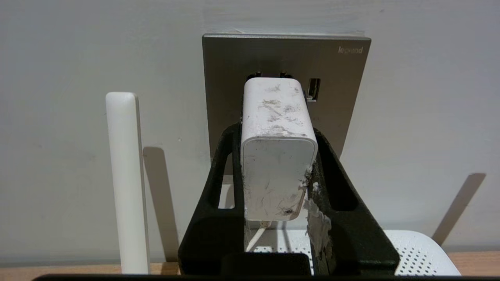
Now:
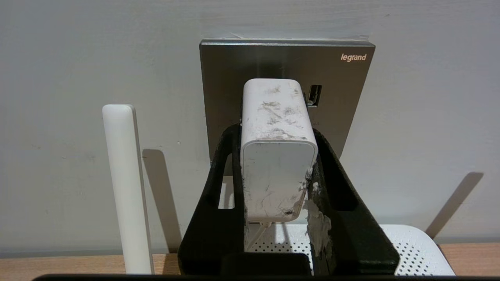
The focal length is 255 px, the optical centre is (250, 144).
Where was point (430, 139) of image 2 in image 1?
[430, 137]
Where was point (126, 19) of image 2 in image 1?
[132, 15]
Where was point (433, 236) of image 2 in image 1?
[441, 243]
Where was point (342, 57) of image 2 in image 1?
[339, 50]
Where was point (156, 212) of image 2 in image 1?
[155, 216]
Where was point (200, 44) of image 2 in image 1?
[203, 37]
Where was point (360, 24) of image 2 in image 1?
[356, 20]
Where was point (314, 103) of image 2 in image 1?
[313, 97]
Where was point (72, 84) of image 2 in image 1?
[76, 80]
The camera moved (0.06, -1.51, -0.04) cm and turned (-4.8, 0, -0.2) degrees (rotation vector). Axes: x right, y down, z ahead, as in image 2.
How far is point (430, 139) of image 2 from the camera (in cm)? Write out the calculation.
Match in image 1: (430, 137)
Lens distortion: small
With the camera's turn undone = (430, 137) rotated by (4.8, 0, 0.2) degrees = (431, 116)
Shift in y = 116 - 139 = -23 px
Pixels from centre = 116 - 144 = -28 px
Depth = (focal length * move down - pixels from centre * move ahead) / shift = (255 * (-1.51) - (-28) * (-0.04)) / (-23) = (-385.05 - 1.12) / (-23) = -386.17 / (-23) = 16.8 cm
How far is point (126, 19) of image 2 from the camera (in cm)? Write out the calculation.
Match in image 1: (132, 15)
Lens distortion: small
With the camera's turn undone = (132, 15) rotated by (4.8, 0, 0.2) degrees = (127, -14)
Shift in y = -14 - 19 = -33 px
Pixels from centre = -14 - 144 = -158 px
Depth = (focal length * move down - pixels from centre * move ahead) / shift = (255 * (-1.51) - (-158) * (-0.04)) / (-33) = (-385.05 - 6.32) / (-33) = -391.37 / (-33) = 11.9 cm
